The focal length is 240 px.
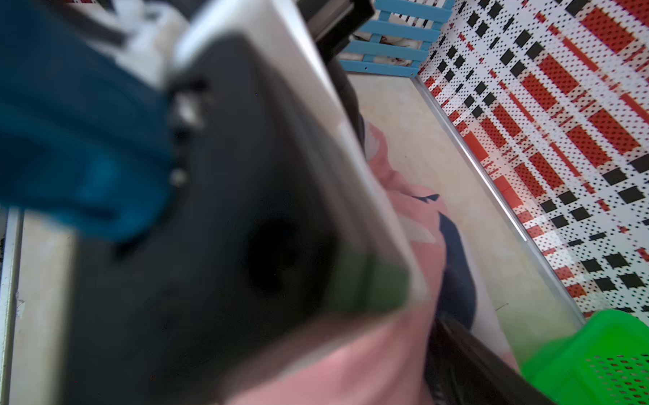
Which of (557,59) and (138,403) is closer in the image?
(138,403)

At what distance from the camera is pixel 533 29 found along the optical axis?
0.421 meters

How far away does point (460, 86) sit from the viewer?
0.561 meters

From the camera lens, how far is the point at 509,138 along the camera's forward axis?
0.497m

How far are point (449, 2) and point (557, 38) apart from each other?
199 mm

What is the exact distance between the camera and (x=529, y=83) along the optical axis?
1.457 feet

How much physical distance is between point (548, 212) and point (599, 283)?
126 millimetres

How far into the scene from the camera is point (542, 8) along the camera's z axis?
40.4cm

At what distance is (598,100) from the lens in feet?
1.223

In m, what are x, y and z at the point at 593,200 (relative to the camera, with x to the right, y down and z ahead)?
(0.435, -0.003, 0.403)

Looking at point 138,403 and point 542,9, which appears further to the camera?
point 542,9

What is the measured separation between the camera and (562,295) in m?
0.454

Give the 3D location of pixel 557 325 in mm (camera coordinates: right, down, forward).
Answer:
(397, 196, 424)

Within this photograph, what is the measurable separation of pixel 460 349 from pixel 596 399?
0.501 meters

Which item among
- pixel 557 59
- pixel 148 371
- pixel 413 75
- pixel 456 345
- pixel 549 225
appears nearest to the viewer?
pixel 148 371

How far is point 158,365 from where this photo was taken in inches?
1.61

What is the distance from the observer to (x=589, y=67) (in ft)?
1.225

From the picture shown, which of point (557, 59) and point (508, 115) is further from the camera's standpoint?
point (508, 115)

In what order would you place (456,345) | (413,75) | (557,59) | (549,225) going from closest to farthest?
(456,345)
(557,59)
(549,225)
(413,75)

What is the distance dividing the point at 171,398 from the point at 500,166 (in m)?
0.632

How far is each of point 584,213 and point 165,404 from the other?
59.6cm

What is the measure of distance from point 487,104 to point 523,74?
0.249ft

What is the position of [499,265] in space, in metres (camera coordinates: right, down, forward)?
(0.319, 0.107, 0.451)
